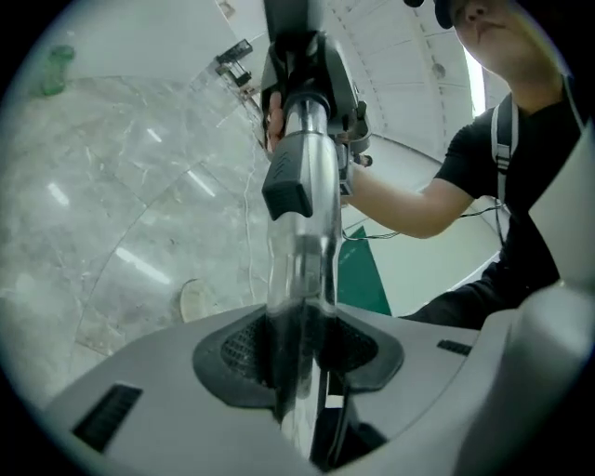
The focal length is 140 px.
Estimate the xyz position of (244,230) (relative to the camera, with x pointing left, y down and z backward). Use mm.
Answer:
(286, -23, -741)

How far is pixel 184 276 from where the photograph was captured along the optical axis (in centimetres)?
35.4

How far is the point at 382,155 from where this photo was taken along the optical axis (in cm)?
273.5

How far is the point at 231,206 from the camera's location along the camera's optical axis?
2.355 feet

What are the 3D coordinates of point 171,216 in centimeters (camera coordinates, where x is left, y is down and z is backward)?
(42.9, -6.2, -38.7)

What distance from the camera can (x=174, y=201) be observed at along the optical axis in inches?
16.32

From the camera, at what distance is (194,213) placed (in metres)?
0.487

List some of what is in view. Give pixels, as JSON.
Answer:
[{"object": "dark collar", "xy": [290, 181]}]

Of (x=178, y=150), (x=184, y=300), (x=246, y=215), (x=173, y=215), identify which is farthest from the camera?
(x=246, y=215)

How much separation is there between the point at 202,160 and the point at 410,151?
386.4 centimetres

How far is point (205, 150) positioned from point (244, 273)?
0.756m

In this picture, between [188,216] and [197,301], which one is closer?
[197,301]

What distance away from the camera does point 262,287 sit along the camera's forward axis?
661mm

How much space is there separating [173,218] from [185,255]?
13.6cm

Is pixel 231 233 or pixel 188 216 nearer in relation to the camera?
pixel 188 216

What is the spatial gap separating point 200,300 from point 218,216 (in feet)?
1.254

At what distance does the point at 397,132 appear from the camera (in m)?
2.623

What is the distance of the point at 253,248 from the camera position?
2.442 feet
